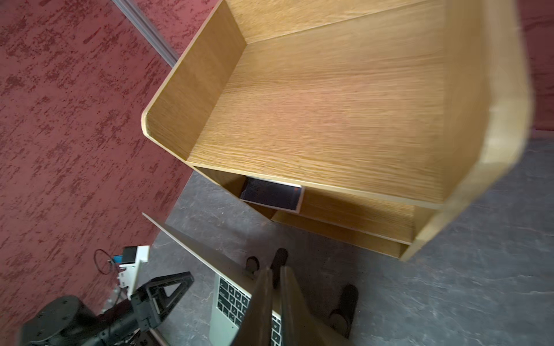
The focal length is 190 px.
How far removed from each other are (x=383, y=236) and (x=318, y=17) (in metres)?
0.319

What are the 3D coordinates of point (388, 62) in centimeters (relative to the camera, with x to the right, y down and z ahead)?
(13.0, -11.3, 21.8)

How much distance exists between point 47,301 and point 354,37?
954 millimetres

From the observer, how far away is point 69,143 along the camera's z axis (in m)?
0.532

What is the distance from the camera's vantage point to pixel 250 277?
0.350m

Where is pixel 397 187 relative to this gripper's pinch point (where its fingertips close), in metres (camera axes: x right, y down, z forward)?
(0.101, -0.037, 0.064)

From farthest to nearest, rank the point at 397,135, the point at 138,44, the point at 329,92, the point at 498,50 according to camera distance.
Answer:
1. the point at 138,44
2. the point at 329,92
3. the point at 397,135
4. the point at 498,50

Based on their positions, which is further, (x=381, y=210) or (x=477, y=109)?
(x=381, y=210)

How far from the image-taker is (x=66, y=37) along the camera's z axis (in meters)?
0.502

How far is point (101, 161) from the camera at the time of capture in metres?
0.597

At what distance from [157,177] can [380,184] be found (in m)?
0.793

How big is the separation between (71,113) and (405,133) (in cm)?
76.4

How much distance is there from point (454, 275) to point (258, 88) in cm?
46.7

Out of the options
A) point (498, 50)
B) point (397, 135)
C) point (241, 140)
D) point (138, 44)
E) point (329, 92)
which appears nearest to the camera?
point (498, 50)

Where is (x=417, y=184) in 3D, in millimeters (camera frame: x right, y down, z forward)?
(114, 11, 154)

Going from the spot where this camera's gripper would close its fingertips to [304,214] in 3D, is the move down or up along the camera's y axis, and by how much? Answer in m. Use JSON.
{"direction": "down", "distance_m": 0.024}

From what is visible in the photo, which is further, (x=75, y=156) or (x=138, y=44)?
(x=138, y=44)

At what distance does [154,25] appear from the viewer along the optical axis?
62.9 centimetres

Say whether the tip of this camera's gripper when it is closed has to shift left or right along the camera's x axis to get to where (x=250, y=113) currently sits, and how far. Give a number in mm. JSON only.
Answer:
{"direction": "left", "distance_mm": 34}

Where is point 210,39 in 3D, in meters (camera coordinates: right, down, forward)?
(-0.099, -0.192, 0.304)

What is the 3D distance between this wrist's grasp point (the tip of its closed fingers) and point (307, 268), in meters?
0.413

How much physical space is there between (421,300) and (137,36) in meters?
0.984

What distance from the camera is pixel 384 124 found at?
18.8cm

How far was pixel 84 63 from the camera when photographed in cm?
53.3

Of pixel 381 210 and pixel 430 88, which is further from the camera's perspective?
pixel 381 210

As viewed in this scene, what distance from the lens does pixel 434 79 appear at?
0.186 meters

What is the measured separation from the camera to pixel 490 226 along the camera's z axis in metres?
0.365
